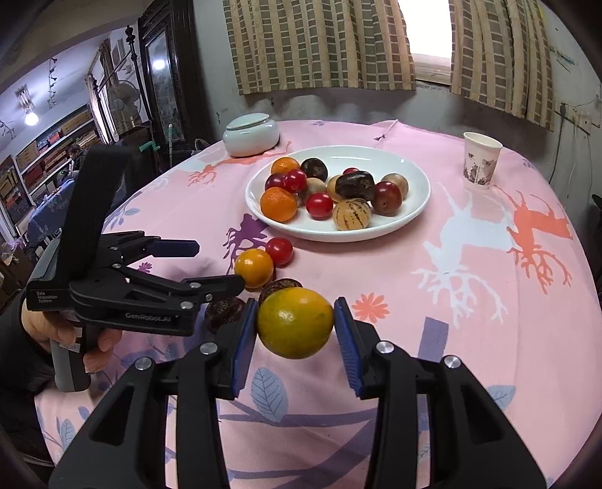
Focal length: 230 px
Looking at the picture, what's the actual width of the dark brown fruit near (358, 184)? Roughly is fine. 3 cm
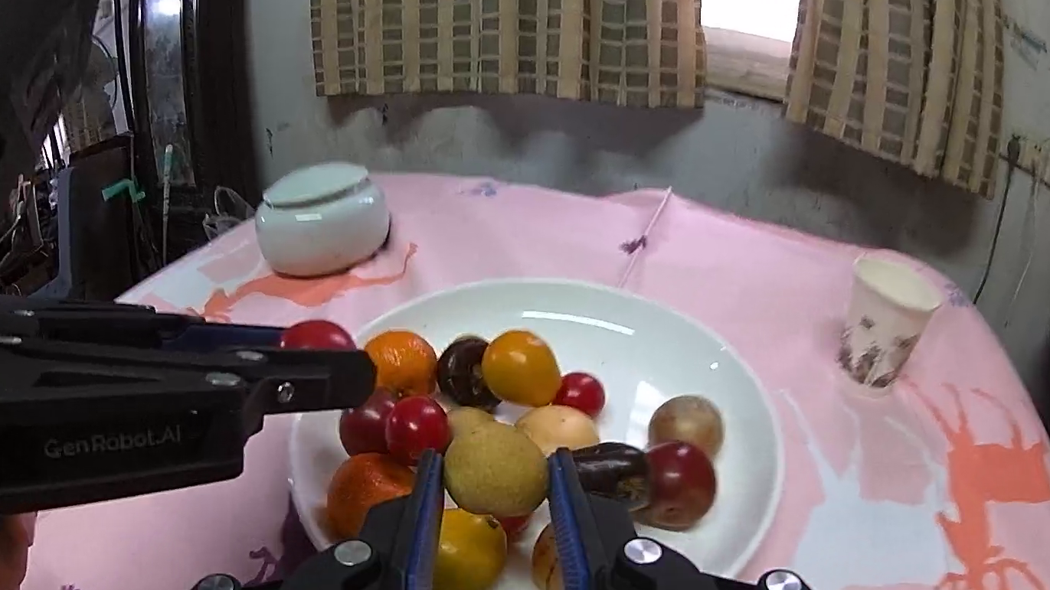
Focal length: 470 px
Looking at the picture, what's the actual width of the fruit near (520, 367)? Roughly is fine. 4 cm
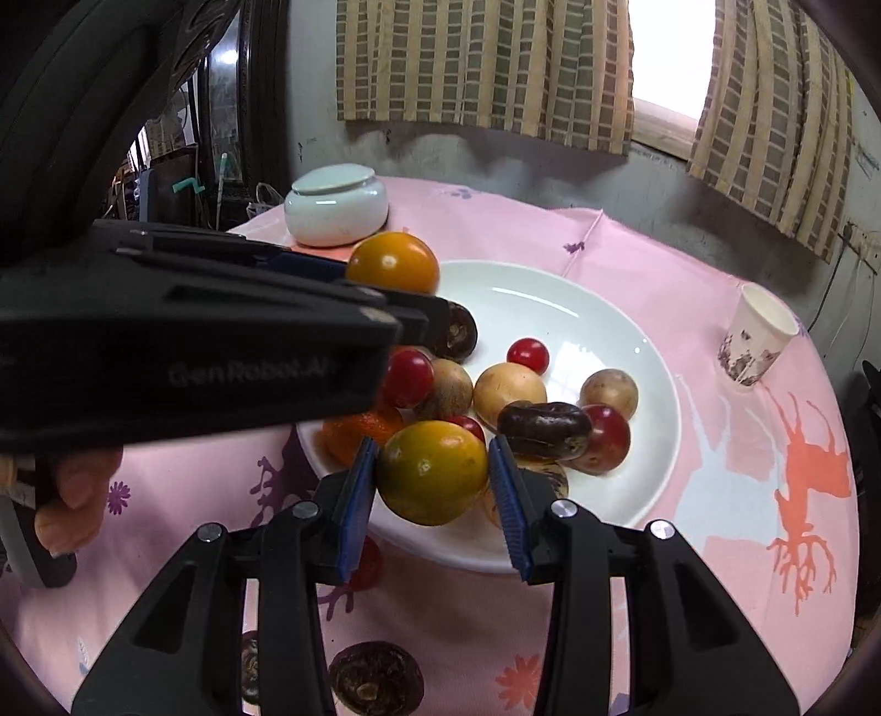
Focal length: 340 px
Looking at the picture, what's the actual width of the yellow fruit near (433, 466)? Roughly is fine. 4 cm
